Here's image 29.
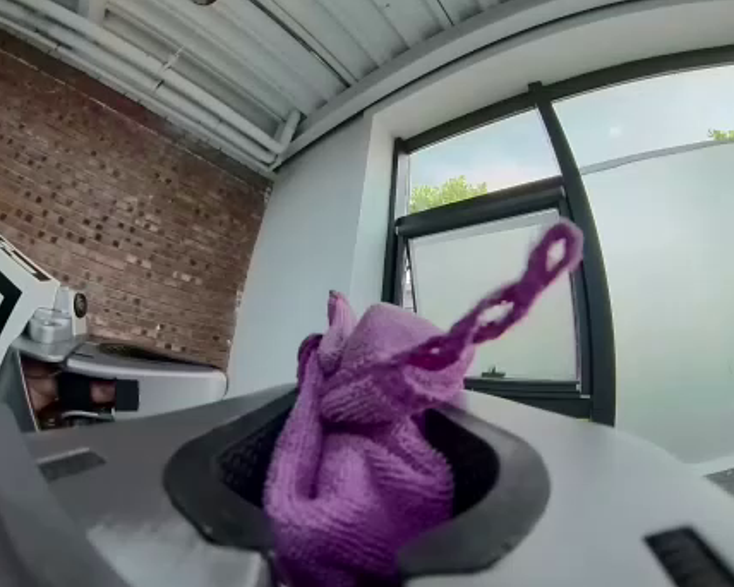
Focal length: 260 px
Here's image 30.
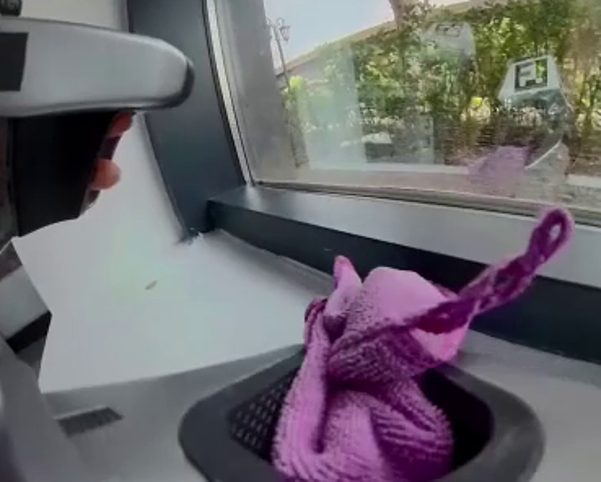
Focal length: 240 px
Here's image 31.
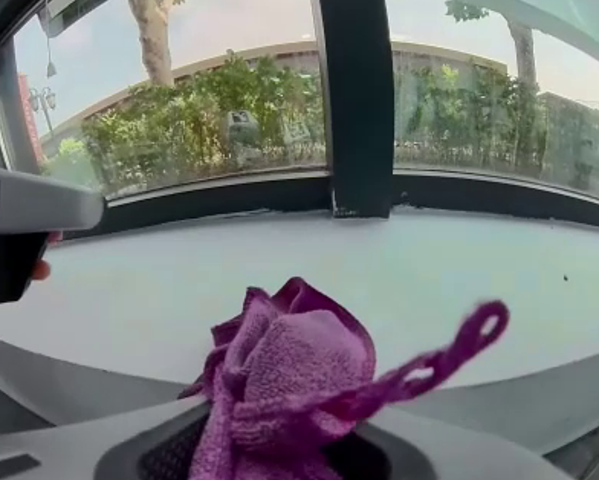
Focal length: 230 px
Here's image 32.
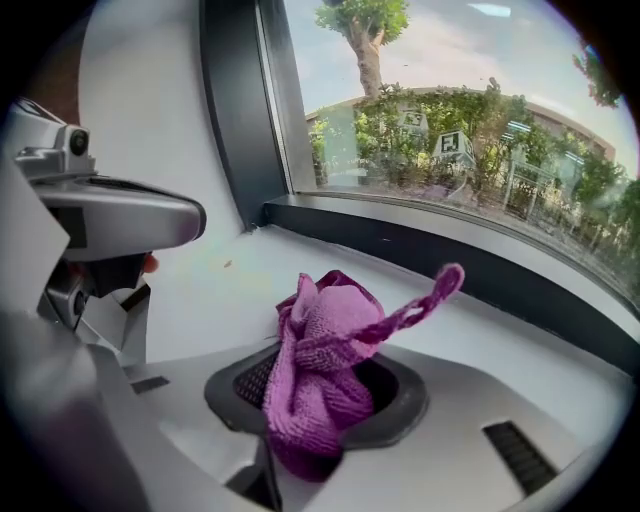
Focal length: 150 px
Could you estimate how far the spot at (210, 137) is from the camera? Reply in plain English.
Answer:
The camera sees the spot at (210, 137) at a depth of 0.2 meters.
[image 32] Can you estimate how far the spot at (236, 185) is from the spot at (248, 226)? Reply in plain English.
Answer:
The distance of the spot at (248, 226) from the spot at (236, 185) is about 0.1 meters.
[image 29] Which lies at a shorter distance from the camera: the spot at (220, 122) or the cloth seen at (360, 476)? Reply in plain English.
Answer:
Comparing how far the spot at (220, 122) and the cloth seen at (360, 476) are from the camera, the nearer is the cloth seen at (360, 476).
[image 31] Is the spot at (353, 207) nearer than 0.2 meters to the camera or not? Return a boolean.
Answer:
false
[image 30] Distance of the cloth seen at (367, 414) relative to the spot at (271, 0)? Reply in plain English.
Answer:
The distance from the spot at (271, 0) to the cloth seen at (367, 414) is 0.4 meters.
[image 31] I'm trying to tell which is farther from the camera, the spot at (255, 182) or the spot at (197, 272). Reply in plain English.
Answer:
Of the spot at (255, 182) and the spot at (197, 272), the one with the larger depth is the spot at (255, 182).
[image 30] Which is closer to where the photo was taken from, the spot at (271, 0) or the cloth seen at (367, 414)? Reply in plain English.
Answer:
Checking the spot at (271, 0) against the cloth seen at (367, 414), the one with less depth is the cloth seen at (367, 414).
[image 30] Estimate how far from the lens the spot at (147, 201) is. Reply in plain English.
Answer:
Along the camera's viewing axis, the spot at (147, 201) is 0.4 meters out.
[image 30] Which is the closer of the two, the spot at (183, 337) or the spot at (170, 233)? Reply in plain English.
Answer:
Comparing the spot at (183, 337) and the spot at (170, 233), the smaller distance from the camera belongs to the spot at (183, 337).
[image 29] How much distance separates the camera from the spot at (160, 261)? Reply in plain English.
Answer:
By my estimate, the spot at (160, 261) is 1.4 meters from the camera.
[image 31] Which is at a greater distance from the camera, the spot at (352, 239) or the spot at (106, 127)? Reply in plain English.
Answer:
From the camera's viewpoint, the farther of the spot at (352, 239) and the spot at (106, 127) is the spot at (106, 127).
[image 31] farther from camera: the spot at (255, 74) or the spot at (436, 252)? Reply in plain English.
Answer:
Depth comparison of the spot at (255, 74) and the spot at (436, 252): the farther is the spot at (255, 74).
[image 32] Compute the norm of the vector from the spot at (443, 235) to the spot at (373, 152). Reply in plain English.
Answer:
A string stretched from the spot at (443, 235) to the spot at (373, 152) would measure 0.2 meters.
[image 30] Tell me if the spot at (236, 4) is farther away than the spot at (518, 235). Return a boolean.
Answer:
true
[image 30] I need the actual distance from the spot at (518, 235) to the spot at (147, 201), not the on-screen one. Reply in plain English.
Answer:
The distance separating the spot at (518, 235) and the spot at (147, 201) is roughly 0.5 meters.
